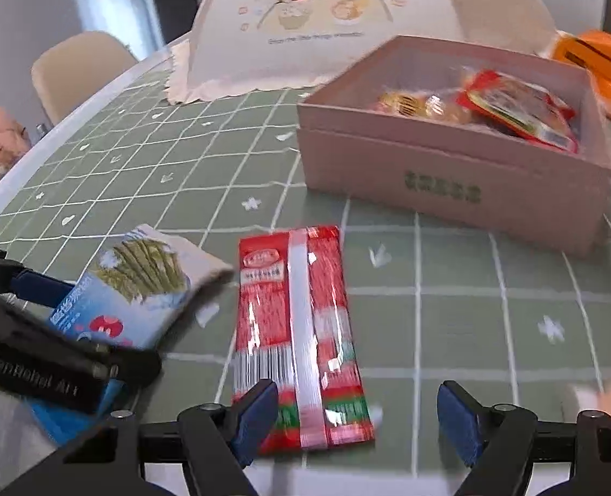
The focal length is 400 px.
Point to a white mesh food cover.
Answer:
[352, 20]

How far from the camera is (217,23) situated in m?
0.480

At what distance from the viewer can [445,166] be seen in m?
0.223

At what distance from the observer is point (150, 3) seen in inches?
106.56

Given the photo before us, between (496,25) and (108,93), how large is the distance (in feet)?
2.176

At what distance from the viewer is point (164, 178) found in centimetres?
35.1

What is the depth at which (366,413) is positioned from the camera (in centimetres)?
16.1

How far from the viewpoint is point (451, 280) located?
0.213 meters

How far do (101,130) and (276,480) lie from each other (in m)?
0.515

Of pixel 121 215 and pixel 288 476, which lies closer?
pixel 288 476

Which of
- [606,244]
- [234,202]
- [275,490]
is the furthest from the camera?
[234,202]

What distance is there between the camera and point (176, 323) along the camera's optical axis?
0.734 ft

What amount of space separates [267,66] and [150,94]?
0.690 feet

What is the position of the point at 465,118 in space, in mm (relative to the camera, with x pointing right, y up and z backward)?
(113, 98, -268)

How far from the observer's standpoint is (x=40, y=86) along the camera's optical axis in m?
0.878

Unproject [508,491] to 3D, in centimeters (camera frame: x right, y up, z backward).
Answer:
(3.3, -4.0, -5.1)

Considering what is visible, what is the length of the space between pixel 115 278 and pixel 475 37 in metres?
0.464

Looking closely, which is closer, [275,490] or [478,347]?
[275,490]
